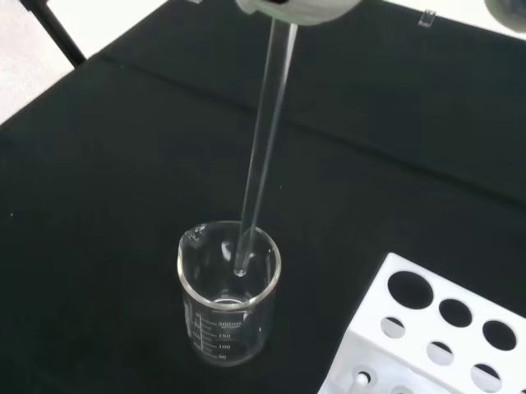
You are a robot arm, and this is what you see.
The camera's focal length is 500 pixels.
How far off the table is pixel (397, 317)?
3.3 inches.

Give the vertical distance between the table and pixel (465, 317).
3.1 inches.

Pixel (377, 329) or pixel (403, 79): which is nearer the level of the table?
Pixel (403, 79).

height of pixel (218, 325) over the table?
2.6 inches.

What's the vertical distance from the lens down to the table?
14.5 inches.

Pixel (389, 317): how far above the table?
3.2 inches.

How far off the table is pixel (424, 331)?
3.3 inches.

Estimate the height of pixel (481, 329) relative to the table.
3.2 inches.

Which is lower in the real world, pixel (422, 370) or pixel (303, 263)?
Pixel (303, 263).

